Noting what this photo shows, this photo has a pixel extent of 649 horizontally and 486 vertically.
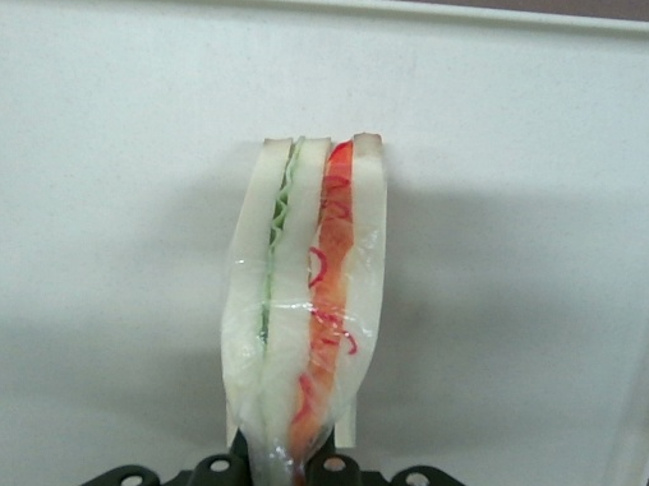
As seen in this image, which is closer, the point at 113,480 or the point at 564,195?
the point at 113,480

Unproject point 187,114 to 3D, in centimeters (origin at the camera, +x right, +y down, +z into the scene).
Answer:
(-5.6, -5.3, 20.6)

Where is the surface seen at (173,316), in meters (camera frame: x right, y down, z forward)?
(-0.071, 0.035, 0.230)

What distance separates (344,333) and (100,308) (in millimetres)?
144

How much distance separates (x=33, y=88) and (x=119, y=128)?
0.035 m

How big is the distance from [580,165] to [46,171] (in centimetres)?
22.8

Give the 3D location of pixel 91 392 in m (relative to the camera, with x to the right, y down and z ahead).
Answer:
(-0.114, 0.073, 0.240)

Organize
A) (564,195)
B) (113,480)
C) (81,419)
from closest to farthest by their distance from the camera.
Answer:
(113,480)
(564,195)
(81,419)

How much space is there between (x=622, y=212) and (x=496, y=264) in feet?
0.198

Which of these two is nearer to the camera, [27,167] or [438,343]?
[27,167]

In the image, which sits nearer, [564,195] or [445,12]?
[445,12]

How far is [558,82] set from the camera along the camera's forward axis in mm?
205

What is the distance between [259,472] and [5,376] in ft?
0.591

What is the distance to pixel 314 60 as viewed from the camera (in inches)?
7.91

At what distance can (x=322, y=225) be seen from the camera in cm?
15.2

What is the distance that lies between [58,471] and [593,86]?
1.030 feet

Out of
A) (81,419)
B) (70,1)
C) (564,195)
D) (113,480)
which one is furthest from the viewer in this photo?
(81,419)

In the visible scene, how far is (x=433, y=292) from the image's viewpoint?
22.9cm

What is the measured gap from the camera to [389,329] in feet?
0.765

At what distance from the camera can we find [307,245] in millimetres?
148

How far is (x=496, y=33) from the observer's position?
200mm

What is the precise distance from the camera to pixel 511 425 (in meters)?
0.250

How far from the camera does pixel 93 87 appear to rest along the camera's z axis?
20.2 cm
